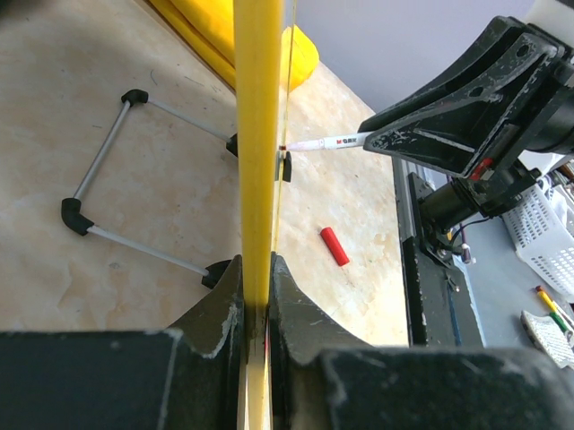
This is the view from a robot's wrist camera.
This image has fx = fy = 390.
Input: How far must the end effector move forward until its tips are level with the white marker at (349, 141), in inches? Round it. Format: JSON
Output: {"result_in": 6}
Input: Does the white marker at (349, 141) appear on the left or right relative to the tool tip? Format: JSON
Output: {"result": "right"}
